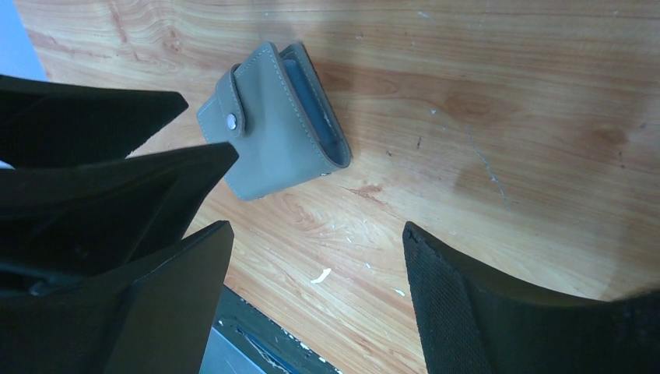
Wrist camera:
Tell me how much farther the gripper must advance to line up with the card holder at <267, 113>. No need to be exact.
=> 3in
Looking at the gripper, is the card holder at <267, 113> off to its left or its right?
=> Left
